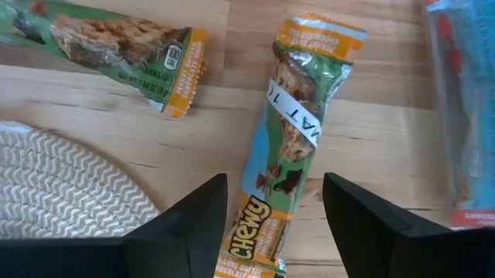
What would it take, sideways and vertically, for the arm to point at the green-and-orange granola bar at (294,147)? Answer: Right: 0.3 inches, up: 0.5 inches.
